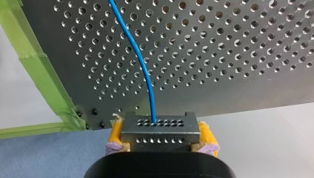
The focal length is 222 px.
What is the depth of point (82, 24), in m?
0.281
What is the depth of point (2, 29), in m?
0.294
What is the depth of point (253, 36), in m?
0.275
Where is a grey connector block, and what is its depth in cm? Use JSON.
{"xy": [159, 128], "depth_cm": 11.4}
